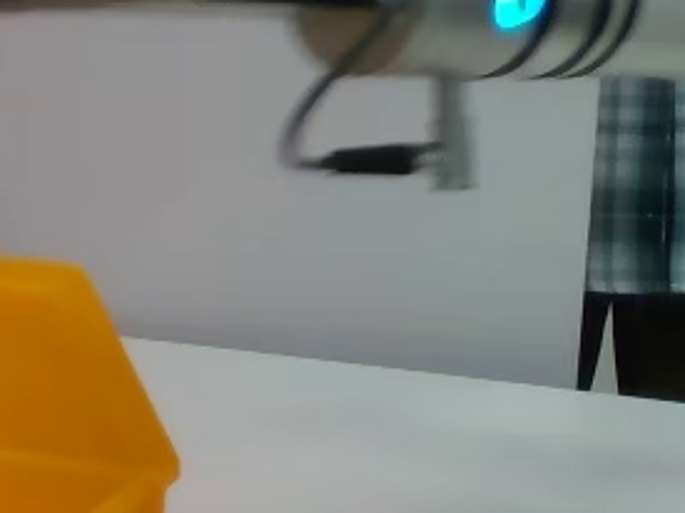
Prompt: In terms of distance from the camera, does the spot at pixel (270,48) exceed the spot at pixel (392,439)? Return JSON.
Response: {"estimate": true}

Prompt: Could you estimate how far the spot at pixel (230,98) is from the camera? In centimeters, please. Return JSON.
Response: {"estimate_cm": 84.7}

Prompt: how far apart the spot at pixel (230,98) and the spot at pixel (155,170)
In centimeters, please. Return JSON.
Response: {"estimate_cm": 6.0}

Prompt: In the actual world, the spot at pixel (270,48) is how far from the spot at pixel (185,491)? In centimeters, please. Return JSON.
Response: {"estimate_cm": 30.1}

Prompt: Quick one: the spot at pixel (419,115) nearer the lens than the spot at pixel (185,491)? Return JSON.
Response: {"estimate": false}

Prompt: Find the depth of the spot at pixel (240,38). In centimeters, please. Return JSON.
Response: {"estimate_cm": 83.8}

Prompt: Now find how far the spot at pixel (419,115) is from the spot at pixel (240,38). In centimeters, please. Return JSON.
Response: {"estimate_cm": 10.7}

